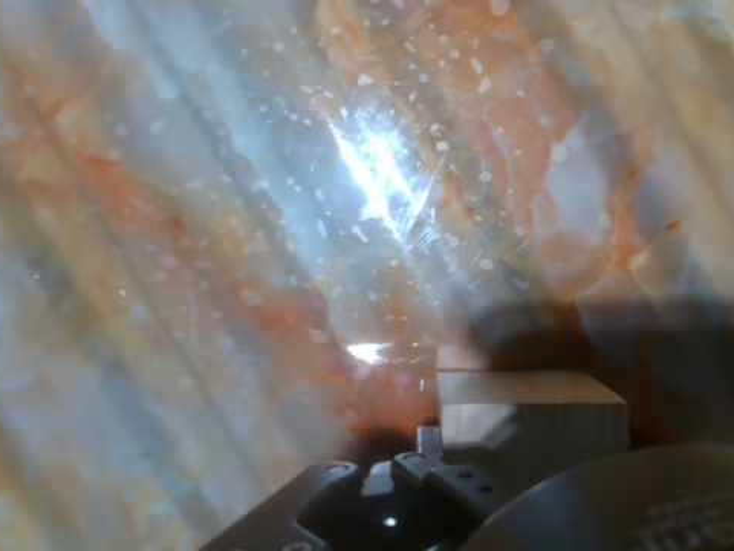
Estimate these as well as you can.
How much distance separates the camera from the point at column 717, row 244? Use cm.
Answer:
22.4 centimeters.
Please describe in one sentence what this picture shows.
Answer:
The picture shows a dark gripper beside a pale wooden block on a glossy, marble-patterned surface in orange, cream and grey, with bright light reflecting off it.
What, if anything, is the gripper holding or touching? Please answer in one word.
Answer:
Block
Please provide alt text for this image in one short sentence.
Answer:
A wooden block beside a robotic gripper on a shiny marbled surface.
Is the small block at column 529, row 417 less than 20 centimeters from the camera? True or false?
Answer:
True.
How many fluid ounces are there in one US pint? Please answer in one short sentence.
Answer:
There are 16 US fluid ounces in one US pint.
